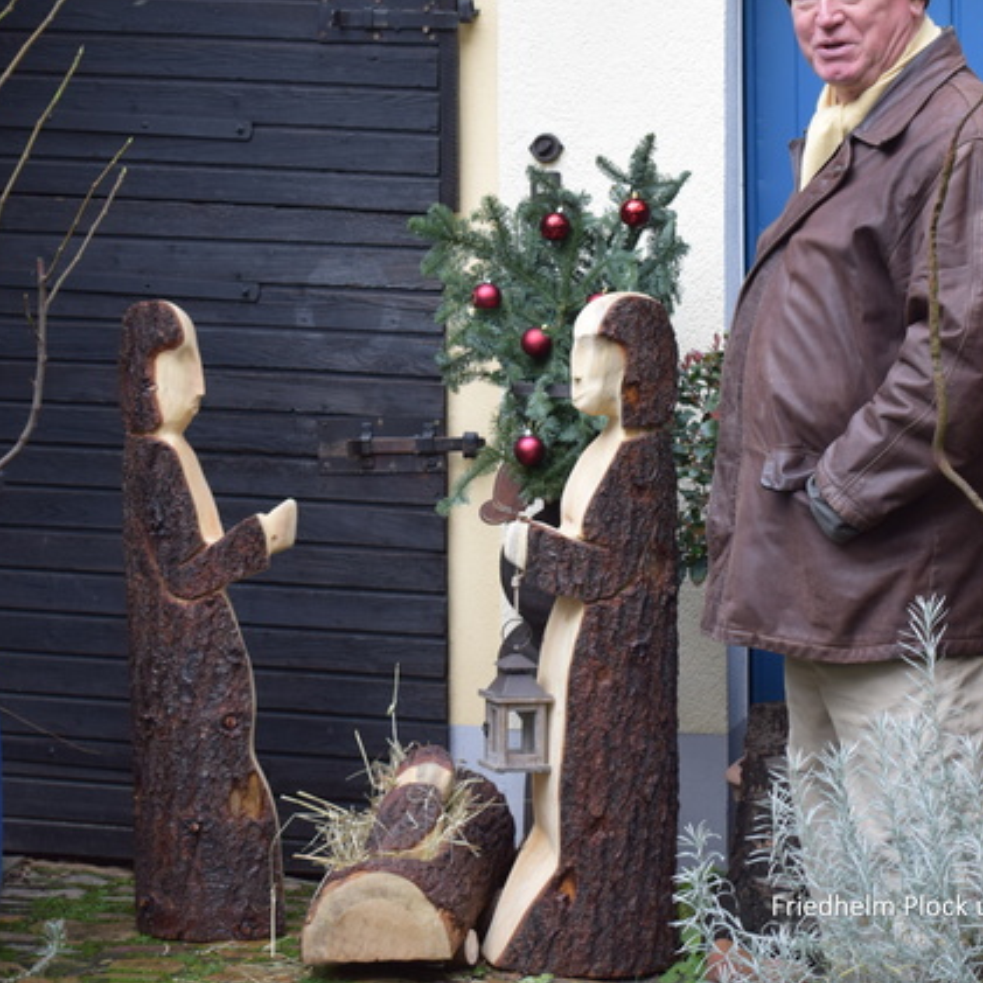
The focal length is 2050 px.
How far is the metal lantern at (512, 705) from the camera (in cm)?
469.9
